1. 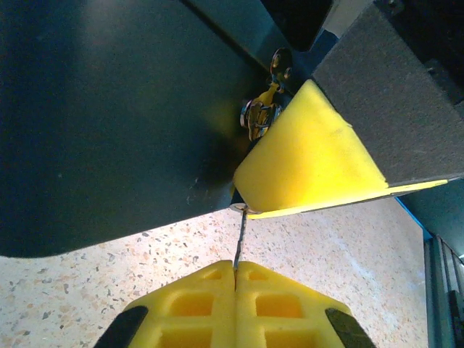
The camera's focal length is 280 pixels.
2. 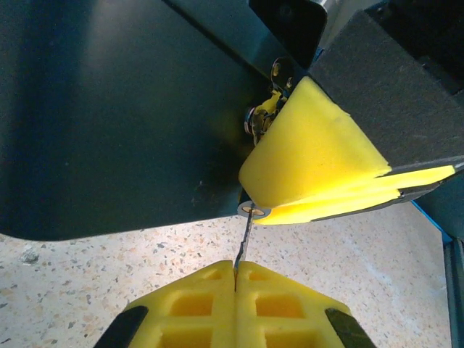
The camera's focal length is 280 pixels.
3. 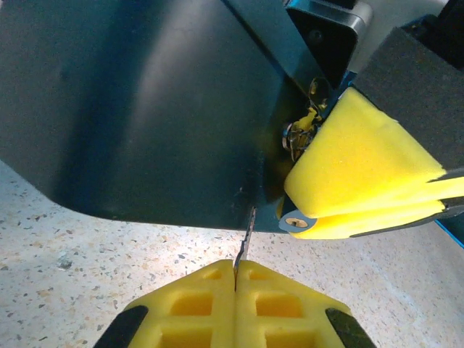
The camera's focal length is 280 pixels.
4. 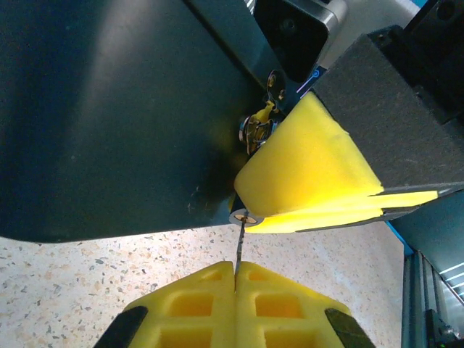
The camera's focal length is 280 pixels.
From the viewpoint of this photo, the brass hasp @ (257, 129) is 11.1 centimeters away.
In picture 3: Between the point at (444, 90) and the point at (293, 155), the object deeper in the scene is the point at (293, 155).
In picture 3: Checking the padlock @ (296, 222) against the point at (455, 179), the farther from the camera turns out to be the padlock @ (296, 222).
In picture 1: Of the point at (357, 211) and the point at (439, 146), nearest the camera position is the point at (439, 146).
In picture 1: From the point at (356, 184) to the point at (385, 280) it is 33.7 centimeters.
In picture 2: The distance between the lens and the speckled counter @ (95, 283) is 15.1 centimeters.
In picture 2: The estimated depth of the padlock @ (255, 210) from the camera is 9.8 centimeters.
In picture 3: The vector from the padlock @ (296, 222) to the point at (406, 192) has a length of 3.7 centimeters.
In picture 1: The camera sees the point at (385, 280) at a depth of 34.5 centimeters.
